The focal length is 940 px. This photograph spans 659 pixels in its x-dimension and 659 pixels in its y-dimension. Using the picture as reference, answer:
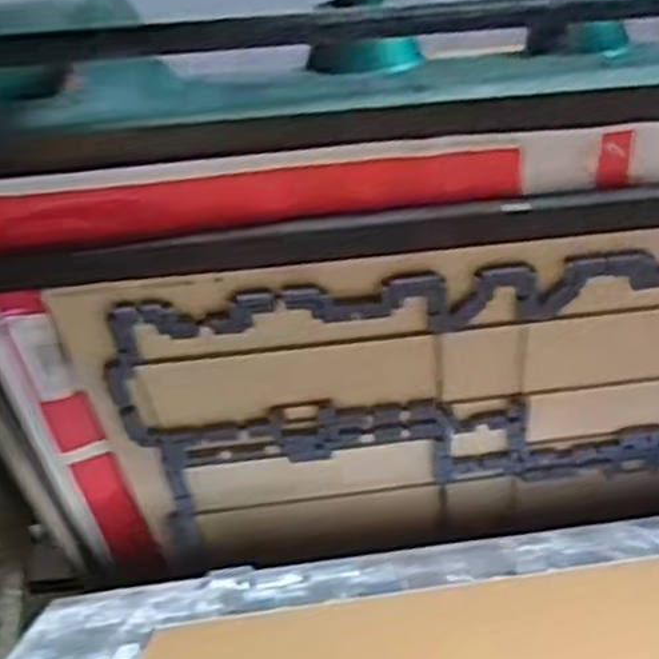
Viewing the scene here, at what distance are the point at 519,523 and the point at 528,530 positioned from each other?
14 millimetres

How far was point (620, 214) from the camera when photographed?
2.605 feet

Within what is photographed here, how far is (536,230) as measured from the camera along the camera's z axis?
0.798 m

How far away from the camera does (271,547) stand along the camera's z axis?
3.613 ft

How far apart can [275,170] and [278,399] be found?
225 mm

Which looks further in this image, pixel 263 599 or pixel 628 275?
pixel 263 599

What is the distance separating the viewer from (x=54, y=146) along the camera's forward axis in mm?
770

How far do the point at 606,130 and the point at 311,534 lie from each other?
585 mm

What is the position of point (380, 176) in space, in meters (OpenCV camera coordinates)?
(0.044, -0.122, 0.796)

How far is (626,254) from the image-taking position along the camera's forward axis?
807 millimetres

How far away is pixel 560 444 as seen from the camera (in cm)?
97.6

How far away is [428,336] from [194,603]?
355mm

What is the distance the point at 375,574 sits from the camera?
939mm

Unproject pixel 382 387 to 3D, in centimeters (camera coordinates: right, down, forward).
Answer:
(5.1, 5.7, 91.2)

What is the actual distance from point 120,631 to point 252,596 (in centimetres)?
12.6

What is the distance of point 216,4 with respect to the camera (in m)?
2.286

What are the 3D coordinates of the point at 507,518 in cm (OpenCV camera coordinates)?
(20.5, 21.7, 105.6)

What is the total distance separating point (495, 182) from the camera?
782 mm

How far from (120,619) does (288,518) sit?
0.788ft

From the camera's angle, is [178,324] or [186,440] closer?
[178,324]

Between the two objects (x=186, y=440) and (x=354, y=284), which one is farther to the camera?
(x=186, y=440)
